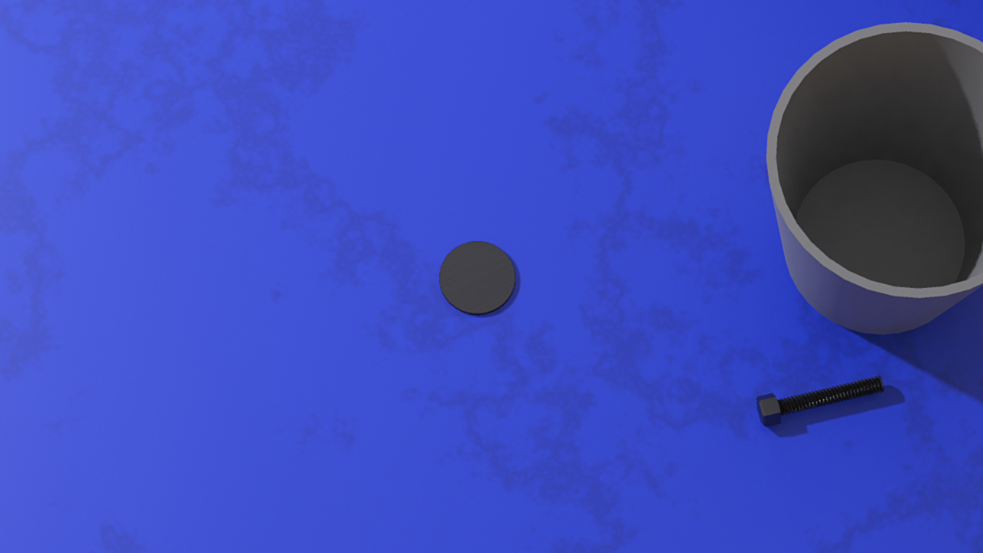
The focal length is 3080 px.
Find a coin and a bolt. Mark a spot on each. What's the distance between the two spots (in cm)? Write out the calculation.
Coin: at (477, 278), depth ≈ 103.2 cm
Bolt: at (812, 399), depth ≈ 101.5 cm
Offset in the image plane ≈ 11.8 cm
Depth offset = 103.2 − 101.5 = 1.7 cm
Straight-line distance = √(offset in the image plane² + depth offset²) = √(11.8² + 1.7²) = 11.9 cm
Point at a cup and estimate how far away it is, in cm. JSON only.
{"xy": [882, 175], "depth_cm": 104.2}
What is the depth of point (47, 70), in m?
1.056
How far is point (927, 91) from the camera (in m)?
1.000
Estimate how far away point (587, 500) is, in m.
1.011
